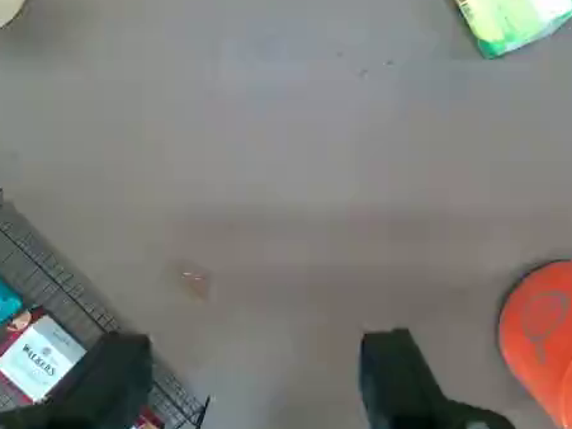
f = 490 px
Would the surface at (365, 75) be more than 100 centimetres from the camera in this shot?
no
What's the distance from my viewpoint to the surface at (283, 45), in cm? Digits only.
59.0
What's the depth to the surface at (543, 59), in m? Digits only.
0.581
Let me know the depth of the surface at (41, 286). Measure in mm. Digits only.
663
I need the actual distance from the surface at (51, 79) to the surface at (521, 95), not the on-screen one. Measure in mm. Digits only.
587
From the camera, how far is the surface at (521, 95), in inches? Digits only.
23.3
